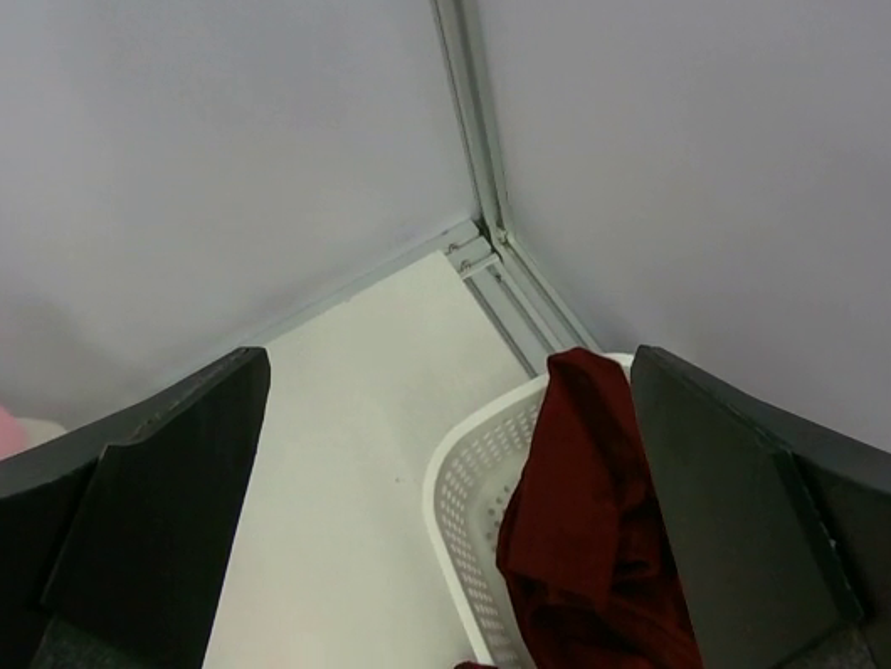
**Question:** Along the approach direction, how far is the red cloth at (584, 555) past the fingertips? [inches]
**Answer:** 2.8

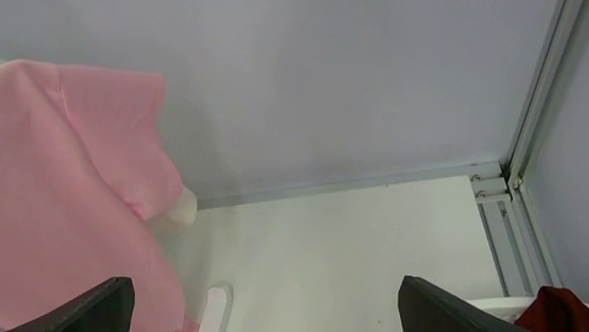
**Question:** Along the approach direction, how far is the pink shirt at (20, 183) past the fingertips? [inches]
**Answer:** 6.5

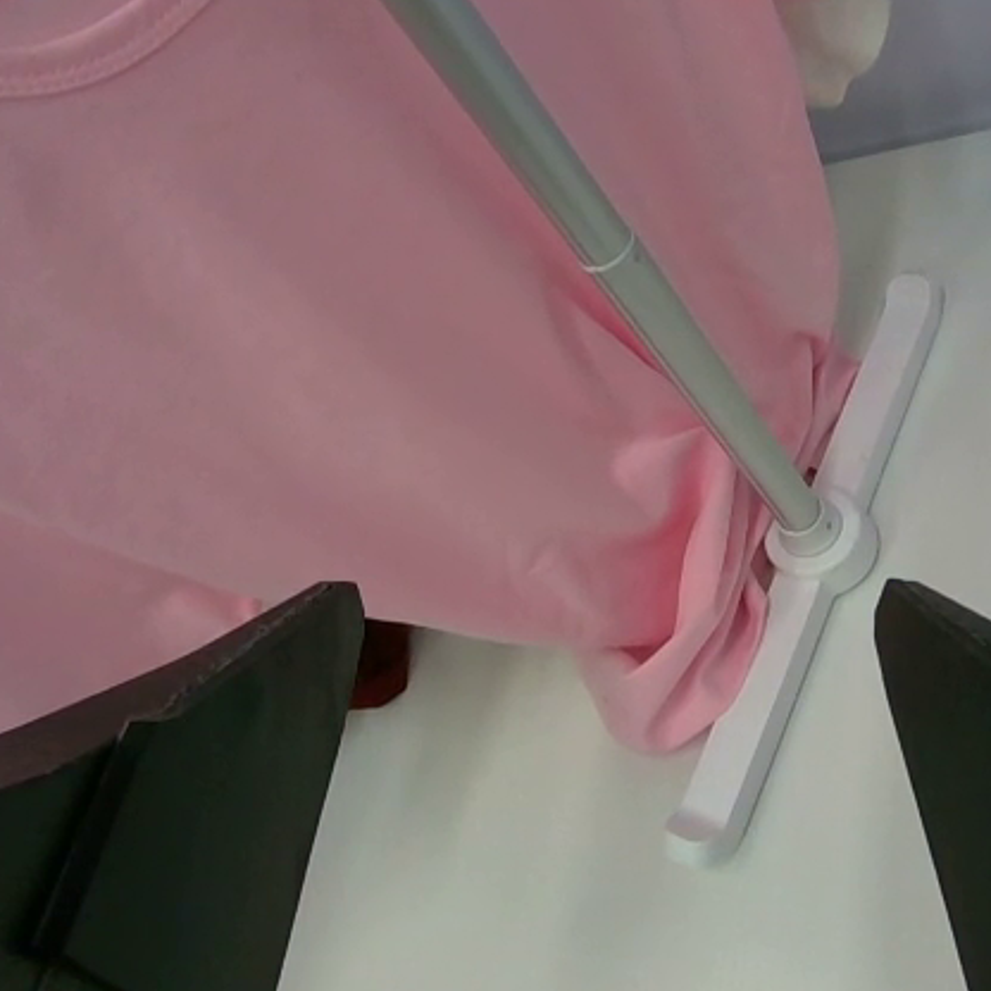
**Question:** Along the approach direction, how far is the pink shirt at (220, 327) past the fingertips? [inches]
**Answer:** 6.5

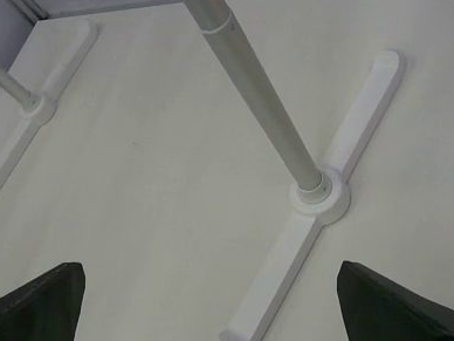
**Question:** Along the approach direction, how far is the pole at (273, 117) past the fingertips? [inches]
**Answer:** 8.0

